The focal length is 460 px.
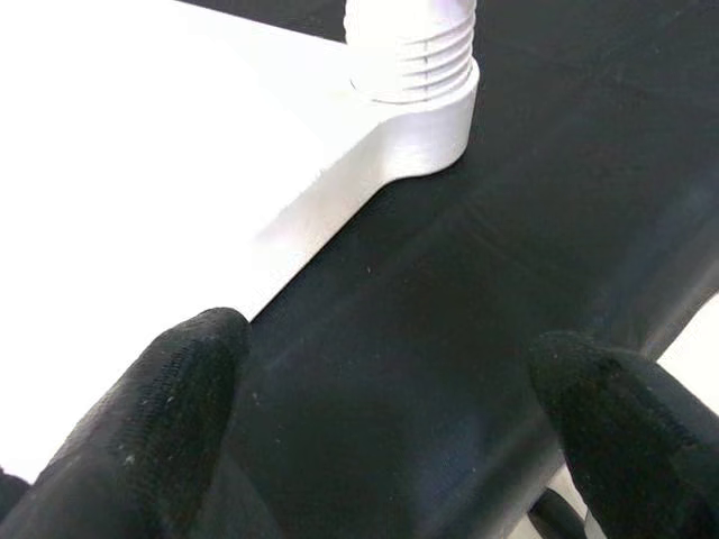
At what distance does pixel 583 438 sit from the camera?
83 millimetres

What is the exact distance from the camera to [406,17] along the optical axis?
6.89 inches

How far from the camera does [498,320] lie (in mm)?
184

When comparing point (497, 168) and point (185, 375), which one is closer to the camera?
point (185, 375)

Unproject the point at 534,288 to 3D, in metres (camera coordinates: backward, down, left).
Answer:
(-0.192, 0.008, -0.073)

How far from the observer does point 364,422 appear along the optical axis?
0.164m

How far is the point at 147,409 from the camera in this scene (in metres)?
0.065

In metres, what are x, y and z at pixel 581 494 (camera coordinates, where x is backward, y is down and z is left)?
(-0.082, 0.041, -0.040)

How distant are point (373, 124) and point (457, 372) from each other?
108mm

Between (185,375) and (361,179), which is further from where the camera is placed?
(361,179)

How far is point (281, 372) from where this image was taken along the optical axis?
0.177 meters

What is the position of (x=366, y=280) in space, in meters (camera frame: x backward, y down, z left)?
(-0.199, 0.005, -0.002)

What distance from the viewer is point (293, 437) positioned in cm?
16.2

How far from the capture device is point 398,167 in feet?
0.715

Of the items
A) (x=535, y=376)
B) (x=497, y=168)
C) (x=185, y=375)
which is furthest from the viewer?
(x=497, y=168)

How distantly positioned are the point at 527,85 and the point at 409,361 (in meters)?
0.197

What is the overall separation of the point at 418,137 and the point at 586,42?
0.604 feet

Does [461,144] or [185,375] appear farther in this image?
[461,144]

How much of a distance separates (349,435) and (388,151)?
12.2cm

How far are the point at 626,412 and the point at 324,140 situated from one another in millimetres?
158

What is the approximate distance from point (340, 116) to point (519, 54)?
165 millimetres

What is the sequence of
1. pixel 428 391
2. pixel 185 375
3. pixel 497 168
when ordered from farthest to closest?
1. pixel 497 168
2. pixel 428 391
3. pixel 185 375

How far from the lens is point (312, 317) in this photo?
190 mm
